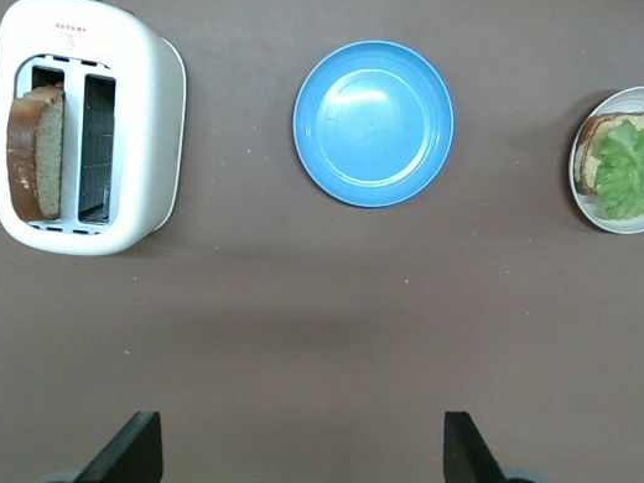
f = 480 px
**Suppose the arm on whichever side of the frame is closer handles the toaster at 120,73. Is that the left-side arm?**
yes

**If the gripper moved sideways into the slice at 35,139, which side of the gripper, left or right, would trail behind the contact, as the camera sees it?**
right

